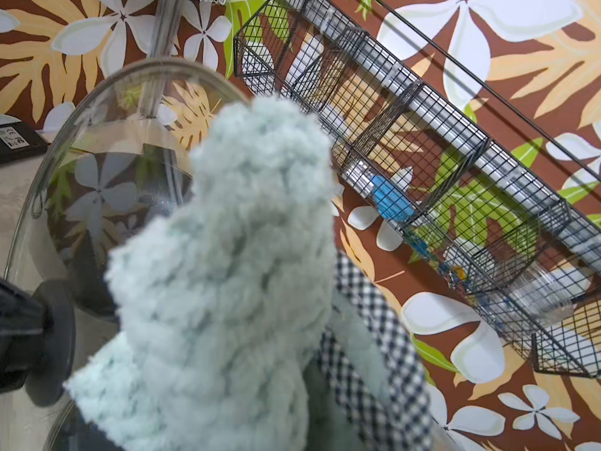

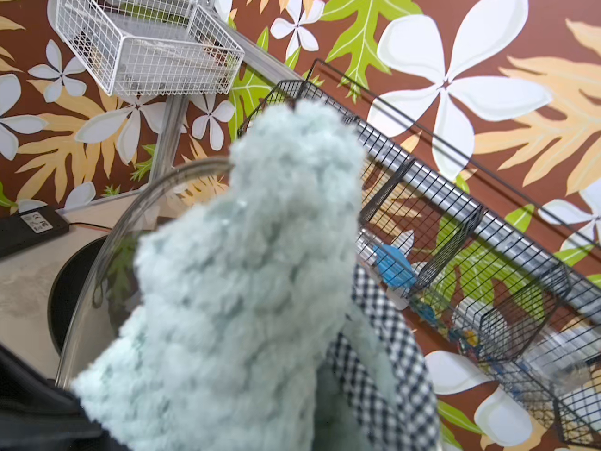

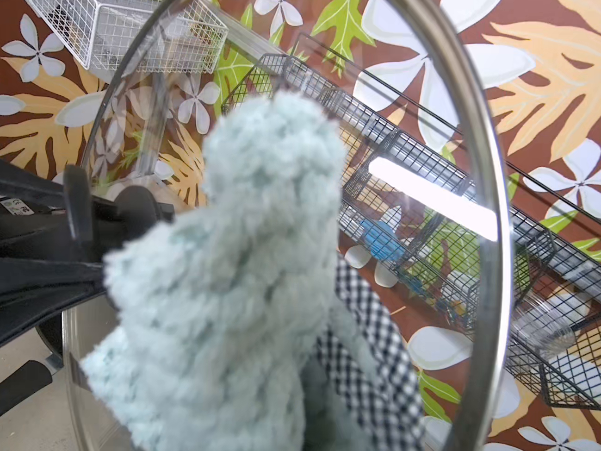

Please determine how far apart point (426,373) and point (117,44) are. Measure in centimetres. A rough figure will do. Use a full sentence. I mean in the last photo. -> Taking depth into account, point (426,373) and point (117,44) are 75 cm apart.
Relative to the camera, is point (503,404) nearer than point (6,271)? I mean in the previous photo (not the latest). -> Nope.
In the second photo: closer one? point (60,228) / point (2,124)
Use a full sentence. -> Of the two, point (60,228) and point (2,124), the one nearest the camera is point (2,124).
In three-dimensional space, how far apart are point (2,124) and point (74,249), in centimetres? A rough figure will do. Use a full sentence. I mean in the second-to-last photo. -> The 3D distance between point (2,124) and point (74,249) comes to 23 cm.
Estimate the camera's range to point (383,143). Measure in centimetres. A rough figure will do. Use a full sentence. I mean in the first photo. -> The range from the camera to point (383,143) is 57 cm.
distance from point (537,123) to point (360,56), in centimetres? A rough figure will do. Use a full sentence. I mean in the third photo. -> Measured in 3D, the distance from point (537,123) to point (360,56) is 25 cm.
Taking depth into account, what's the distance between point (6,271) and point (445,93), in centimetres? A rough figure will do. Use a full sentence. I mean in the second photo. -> The vector from point (6,271) to point (445,93) has a length of 74 cm.
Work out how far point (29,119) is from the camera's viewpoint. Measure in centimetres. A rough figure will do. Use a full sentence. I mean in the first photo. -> Point (29,119) appears at a camera distance of 55 cm.
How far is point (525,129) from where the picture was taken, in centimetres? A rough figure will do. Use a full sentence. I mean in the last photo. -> Point (525,129) appears at a camera distance of 47 cm.
